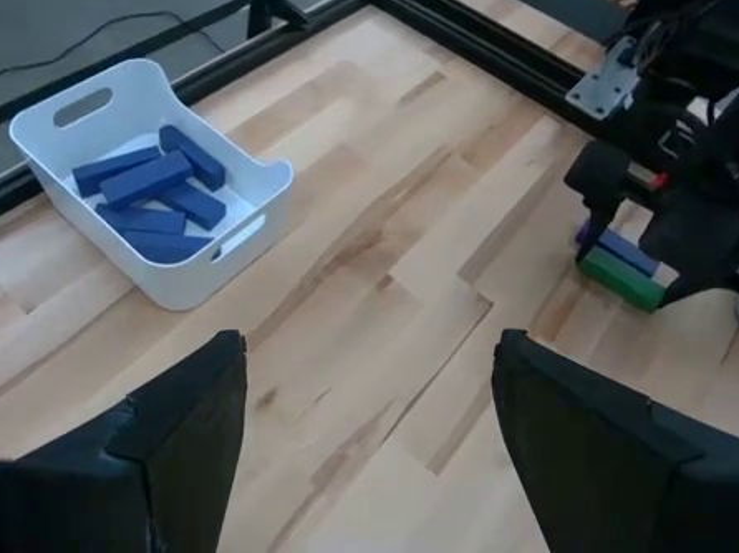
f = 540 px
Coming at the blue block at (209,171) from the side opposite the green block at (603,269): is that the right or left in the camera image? Left
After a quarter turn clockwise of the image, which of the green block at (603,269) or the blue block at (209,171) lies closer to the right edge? The blue block
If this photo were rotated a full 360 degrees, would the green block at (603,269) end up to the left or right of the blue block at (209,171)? Right
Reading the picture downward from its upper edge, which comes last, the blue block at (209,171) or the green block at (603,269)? The green block
